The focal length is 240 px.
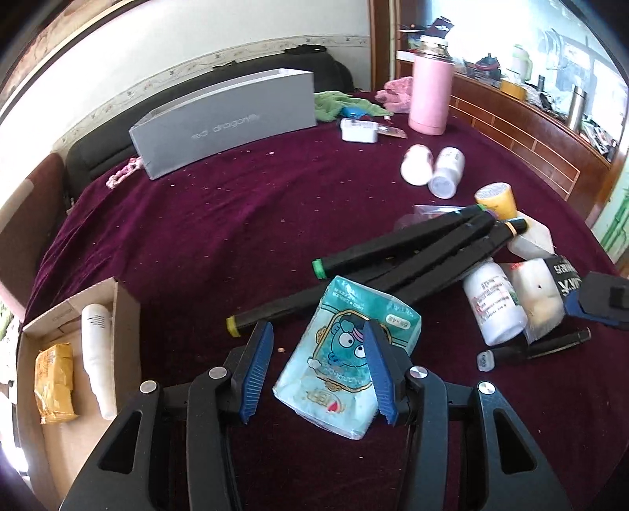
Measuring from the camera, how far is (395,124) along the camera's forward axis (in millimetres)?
352

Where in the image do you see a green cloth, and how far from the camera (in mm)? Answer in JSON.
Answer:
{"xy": [338, 104], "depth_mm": 367}

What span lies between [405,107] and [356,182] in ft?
0.927

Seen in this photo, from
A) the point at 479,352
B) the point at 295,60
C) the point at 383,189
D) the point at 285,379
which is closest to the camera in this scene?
the point at 285,379

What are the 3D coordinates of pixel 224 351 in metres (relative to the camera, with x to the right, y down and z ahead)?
(-0.059, 0.056, 0.142)

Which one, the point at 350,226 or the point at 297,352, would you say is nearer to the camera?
the point at 297,352

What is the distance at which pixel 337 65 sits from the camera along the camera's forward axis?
105.9 centimetres

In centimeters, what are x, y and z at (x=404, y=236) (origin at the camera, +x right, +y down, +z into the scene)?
(6.1, -2.0, 15.9)

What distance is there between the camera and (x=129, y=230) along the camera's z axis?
22.4 centimetres

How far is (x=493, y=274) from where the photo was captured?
0.414 feet

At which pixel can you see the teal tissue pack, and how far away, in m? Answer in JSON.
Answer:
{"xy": [346, 366], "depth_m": 0.107}

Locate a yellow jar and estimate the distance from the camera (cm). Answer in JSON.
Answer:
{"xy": [495, 199], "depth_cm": 16.8}

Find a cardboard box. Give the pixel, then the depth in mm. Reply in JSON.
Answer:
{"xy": [126, 315], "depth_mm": 139}

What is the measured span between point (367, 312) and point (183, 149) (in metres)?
0.338

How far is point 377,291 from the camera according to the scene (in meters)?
0.124

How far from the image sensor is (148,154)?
0.264 meters

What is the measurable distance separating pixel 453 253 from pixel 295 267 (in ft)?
0.373

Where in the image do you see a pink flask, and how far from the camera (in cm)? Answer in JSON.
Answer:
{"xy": [431, 94], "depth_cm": 27.2}

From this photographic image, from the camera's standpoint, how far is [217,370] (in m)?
0.075

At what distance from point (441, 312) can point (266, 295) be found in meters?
0.124

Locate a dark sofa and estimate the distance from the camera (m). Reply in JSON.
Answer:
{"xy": [263, 63], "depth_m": 0.963}

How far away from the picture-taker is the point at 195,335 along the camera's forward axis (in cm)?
14.9

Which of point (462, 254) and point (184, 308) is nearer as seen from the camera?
point (462, 254)
